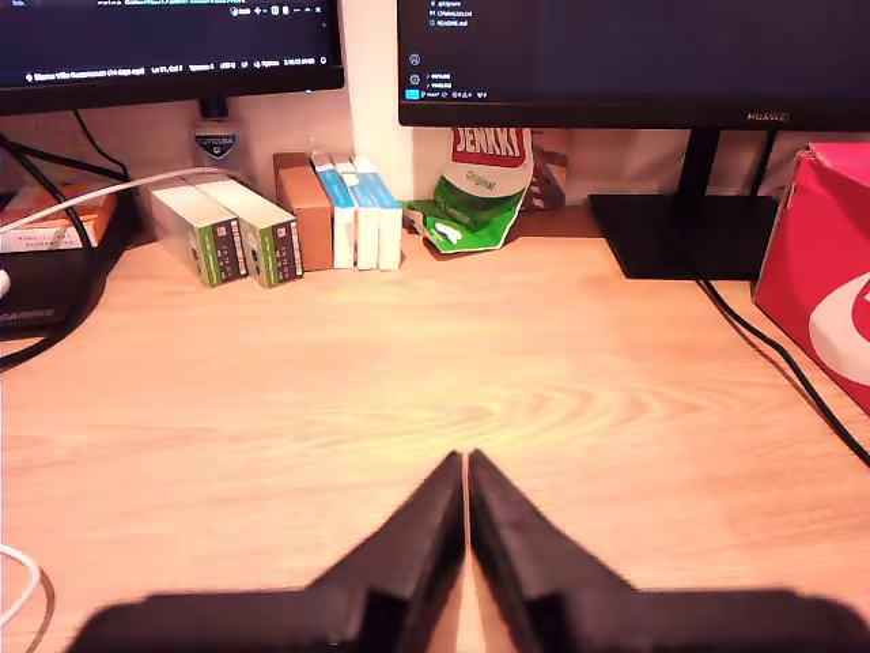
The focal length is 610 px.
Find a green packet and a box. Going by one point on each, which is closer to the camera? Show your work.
Green packet: pixel (469, 216), depth ≈ 56.9 cm
Box: pixel (813, 285), depth ≈ 39.8 cm
Depths: 39.8 < 56.9
Closer to the camera: box
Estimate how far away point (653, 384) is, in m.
0.38
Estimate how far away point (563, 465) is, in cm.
31.5
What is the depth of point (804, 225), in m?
0.40
